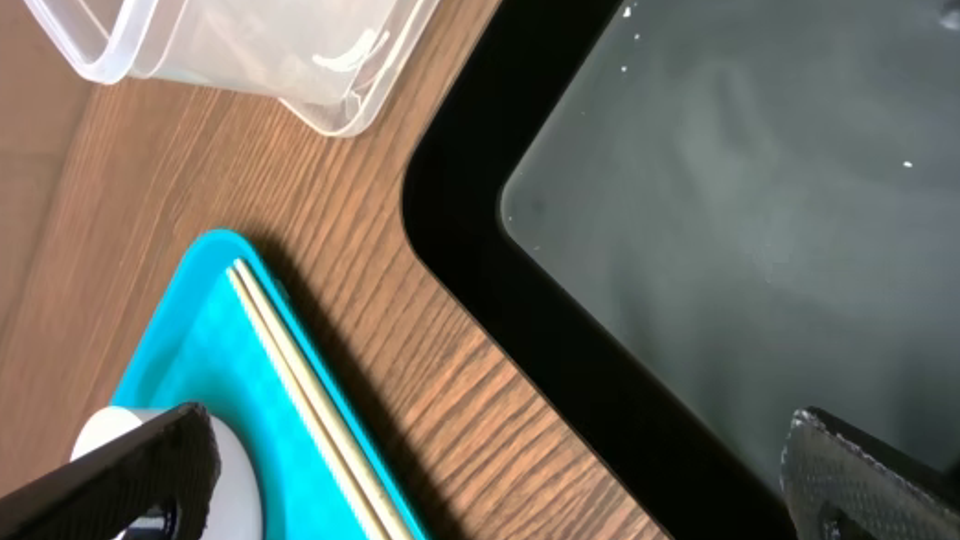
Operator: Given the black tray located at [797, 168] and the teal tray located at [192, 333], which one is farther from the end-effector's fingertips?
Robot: The teal tray.
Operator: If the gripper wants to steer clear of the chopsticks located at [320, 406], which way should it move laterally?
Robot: Right.
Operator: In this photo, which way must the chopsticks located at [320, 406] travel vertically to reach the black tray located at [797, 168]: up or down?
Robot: Up.
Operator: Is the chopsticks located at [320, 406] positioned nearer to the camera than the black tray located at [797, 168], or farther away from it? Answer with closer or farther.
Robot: Farther.
